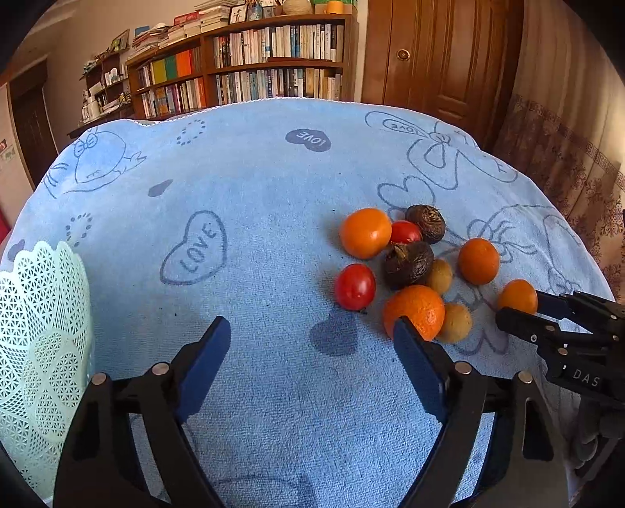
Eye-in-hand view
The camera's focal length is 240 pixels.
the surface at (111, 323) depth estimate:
132 mm
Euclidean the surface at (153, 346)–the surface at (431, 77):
1486 mm
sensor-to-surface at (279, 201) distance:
226 mm
